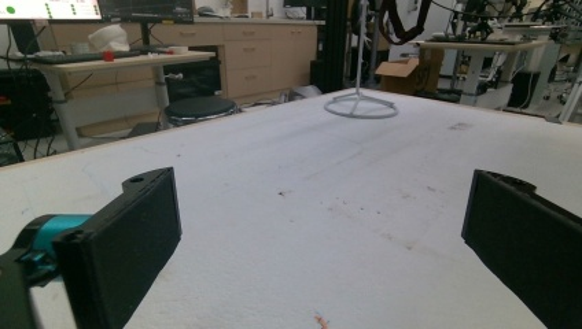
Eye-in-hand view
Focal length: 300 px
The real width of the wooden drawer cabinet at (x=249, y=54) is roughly 23.6 centimeters.
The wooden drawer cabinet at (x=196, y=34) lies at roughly 246.9 centimeters from the camera.
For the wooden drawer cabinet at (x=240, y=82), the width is 23.7 centimeters.
